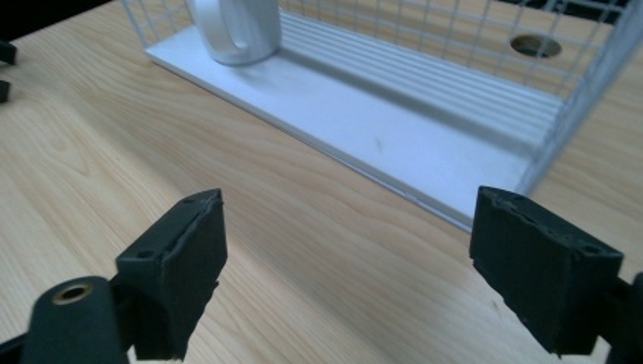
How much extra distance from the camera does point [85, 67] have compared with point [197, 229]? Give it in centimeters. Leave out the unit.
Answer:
30.4
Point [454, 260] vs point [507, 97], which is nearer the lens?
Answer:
point [454, 260]
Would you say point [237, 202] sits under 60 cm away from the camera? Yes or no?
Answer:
Yes
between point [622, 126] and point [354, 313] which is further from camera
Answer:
point [622, 126]
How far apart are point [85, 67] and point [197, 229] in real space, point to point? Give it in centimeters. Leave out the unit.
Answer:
41.6
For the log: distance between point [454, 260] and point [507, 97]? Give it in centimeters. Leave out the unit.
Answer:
15.9
